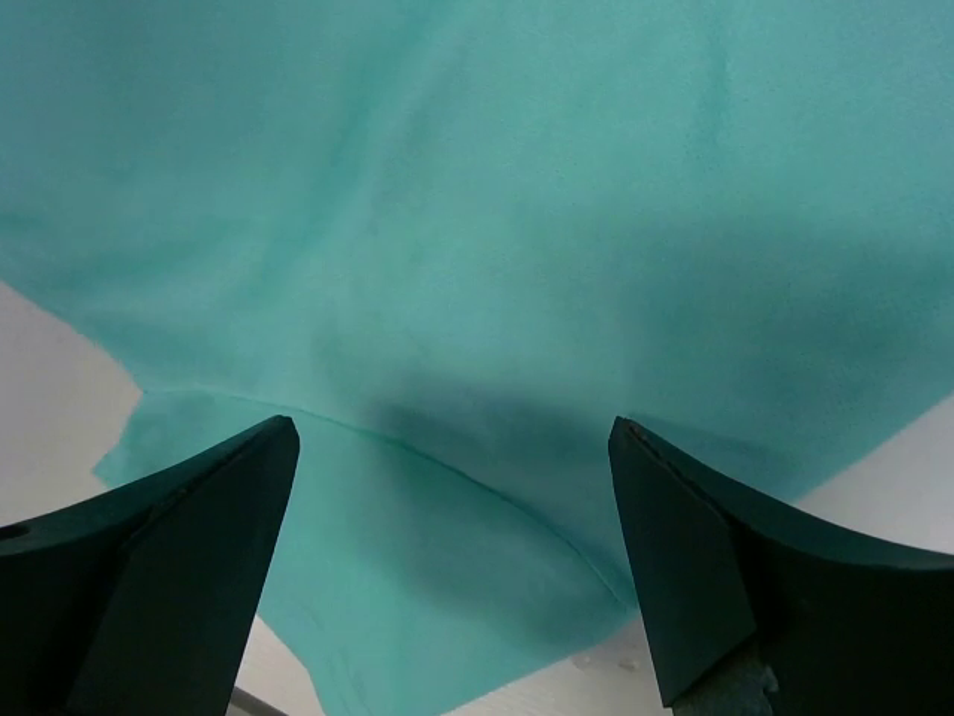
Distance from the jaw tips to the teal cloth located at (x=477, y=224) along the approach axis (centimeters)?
5.1 centimeters ahead.
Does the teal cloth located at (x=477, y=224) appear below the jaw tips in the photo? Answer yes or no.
No.
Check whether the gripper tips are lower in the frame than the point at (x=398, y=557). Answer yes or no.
No.
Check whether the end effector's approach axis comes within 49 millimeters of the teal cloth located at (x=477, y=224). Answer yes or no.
Yes.
